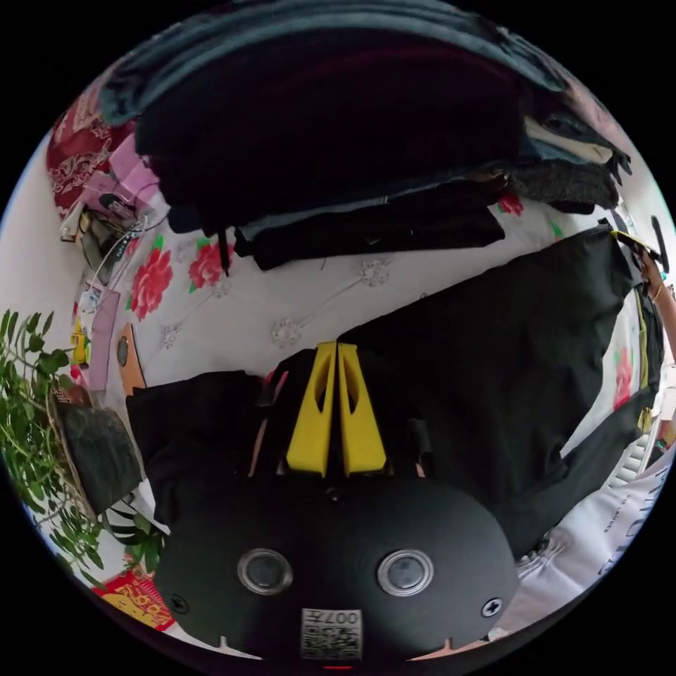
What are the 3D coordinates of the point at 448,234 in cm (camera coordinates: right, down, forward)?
(14.6, -14.7, 22.0)

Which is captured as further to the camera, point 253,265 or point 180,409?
point 253,265

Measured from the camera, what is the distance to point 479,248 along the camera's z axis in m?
0.224

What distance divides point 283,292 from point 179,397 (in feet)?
0.613

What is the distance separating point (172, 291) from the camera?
24.8 centimetres

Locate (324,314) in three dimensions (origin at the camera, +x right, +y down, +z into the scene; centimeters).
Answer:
(-1.8, -3.4, 22.6)

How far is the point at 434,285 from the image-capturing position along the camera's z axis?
22.2 cm

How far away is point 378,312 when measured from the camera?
0.222 meters

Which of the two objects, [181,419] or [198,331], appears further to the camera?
[198,331]

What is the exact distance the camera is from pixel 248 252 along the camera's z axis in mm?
229

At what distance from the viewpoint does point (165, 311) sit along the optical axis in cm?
24.5

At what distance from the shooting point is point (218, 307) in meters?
0.237

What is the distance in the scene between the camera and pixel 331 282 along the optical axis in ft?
0.752

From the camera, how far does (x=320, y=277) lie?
0.757 feet

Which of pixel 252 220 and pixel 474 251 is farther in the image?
pixel 474 251

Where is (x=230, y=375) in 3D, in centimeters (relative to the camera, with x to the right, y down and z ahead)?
(-12.1, 3.5, 19.7)

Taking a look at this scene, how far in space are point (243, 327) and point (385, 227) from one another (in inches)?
8.53

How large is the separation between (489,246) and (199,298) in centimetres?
43.4

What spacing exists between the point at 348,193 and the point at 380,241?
0.080 metres

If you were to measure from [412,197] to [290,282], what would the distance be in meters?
0.188

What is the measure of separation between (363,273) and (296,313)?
9.2 cm
